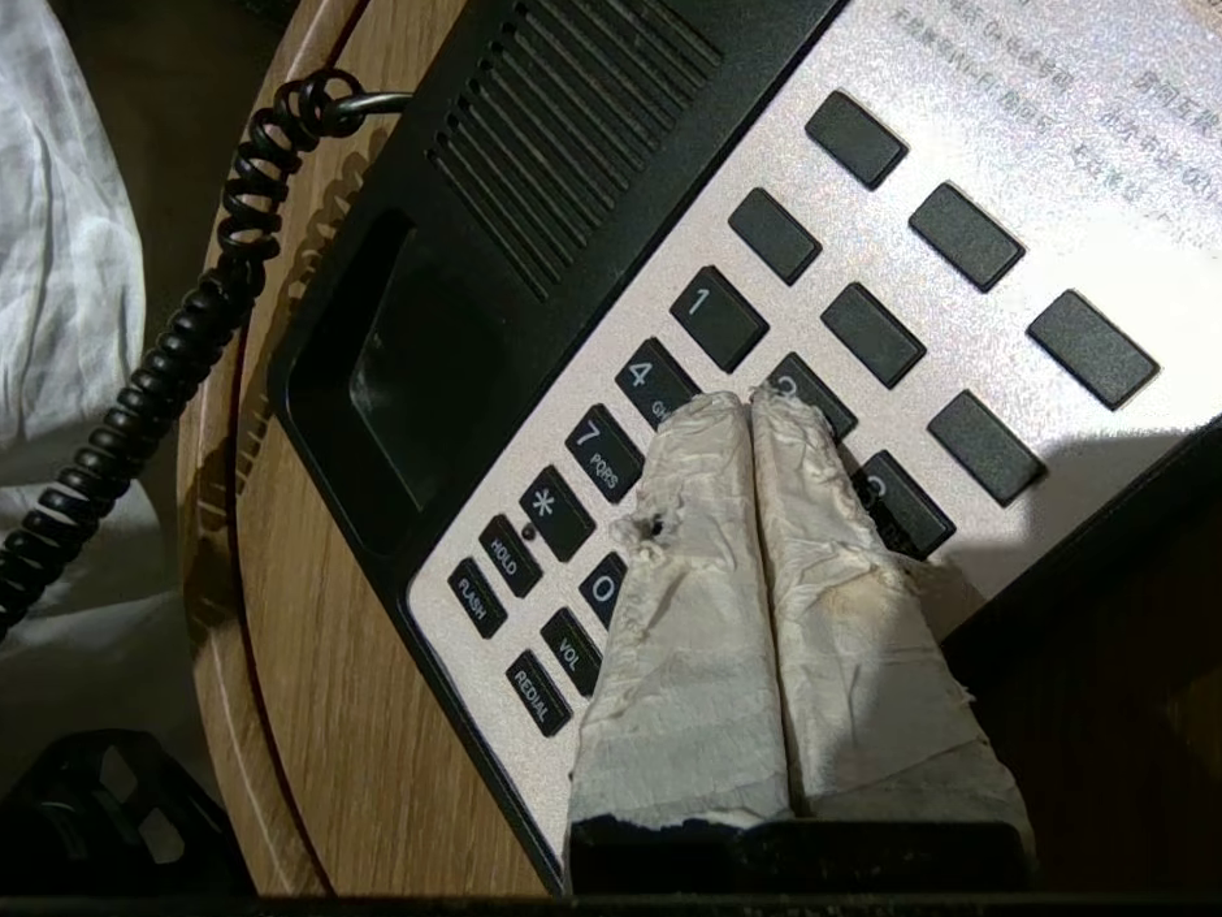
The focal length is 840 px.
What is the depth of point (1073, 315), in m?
0.105
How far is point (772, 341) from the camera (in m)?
0.129
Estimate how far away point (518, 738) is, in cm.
16.5
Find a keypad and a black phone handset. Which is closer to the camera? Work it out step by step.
Keypad: pixel (726, 327), depth: about 13.3 cm
Black phone handset: pixel (310, 115), depth: about 23.7 cm
Depths: 13.3 < 23.7
Closer: keypad
